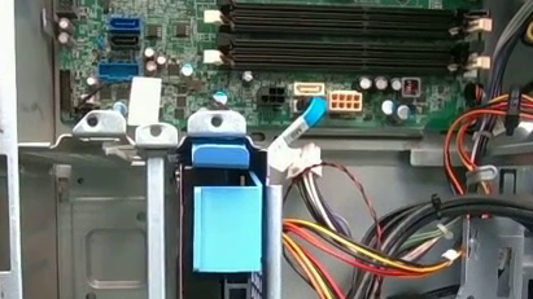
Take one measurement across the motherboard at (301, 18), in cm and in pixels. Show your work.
Actual size ≈ 23.2 cm
Edges: (57, 18), (477, 18)
Apparent size = 477 - 57 = 420 px
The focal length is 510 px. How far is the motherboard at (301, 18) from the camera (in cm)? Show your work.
Distance from the camera = focal length · actual size / apparent size = 510 · 23.2 / 420 = 28.2 cm
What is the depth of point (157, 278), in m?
0.158
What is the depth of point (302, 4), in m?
0.286
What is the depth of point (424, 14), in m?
0.292
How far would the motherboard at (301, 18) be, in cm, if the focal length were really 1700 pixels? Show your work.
Distance from the camera = focal length · actual size / apparent size = 1700 · 23.2 / 420 = 93.9 cm
